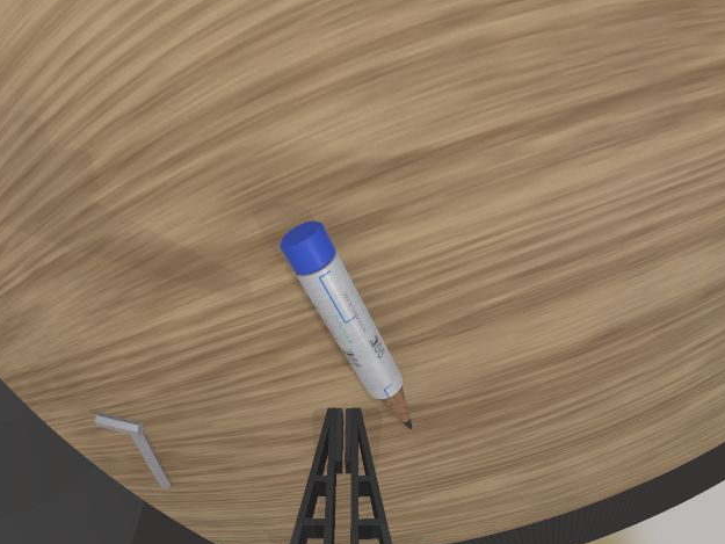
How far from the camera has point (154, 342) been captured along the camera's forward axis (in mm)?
176

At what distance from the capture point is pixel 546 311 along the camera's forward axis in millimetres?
165

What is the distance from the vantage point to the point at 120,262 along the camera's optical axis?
0.151 m

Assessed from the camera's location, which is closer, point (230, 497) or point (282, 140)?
point (282, 140)

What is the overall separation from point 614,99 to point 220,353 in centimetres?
19.3

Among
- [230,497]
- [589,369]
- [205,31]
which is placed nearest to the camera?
[205,31]

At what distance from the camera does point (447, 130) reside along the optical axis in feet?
0.405

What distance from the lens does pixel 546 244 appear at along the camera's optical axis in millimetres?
147

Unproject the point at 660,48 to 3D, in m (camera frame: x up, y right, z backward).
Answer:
(0.079, 0.106, -0.101)

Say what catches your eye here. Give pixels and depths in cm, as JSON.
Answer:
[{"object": "hex key", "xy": [139, 440], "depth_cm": 21.6}, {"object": "marker", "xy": [345, 313], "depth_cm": 14.4}]

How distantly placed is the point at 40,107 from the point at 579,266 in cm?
22.4

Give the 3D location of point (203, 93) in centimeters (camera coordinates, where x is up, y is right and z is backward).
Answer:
(5.7, -5.1, -11.5)

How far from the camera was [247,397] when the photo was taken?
0.645 feet

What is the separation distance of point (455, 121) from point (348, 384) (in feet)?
0.419

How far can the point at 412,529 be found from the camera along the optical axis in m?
0.303

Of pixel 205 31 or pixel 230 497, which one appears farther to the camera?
pixel 230 497

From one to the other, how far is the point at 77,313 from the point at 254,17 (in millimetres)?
160

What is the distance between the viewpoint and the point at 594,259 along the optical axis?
15.0cm
